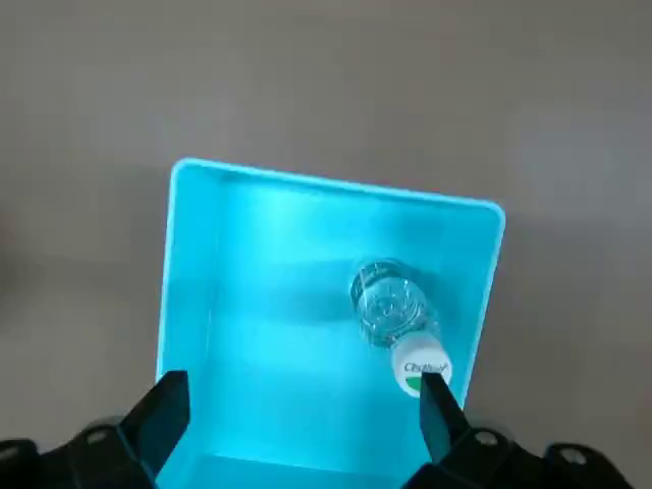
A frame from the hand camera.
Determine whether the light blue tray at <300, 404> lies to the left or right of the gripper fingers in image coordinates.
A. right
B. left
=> B
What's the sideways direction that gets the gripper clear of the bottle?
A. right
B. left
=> B
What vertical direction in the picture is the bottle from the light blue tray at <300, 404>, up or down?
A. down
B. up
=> B
